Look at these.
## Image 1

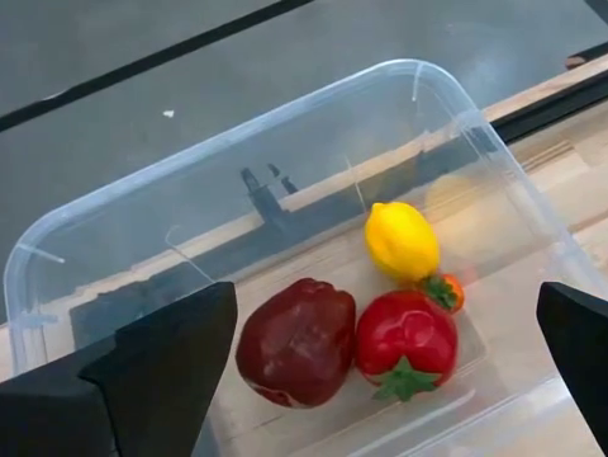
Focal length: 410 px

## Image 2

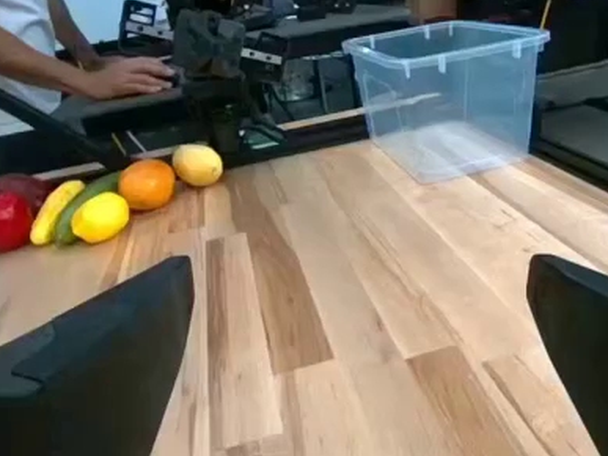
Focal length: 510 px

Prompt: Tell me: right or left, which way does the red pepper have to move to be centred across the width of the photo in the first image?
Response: left

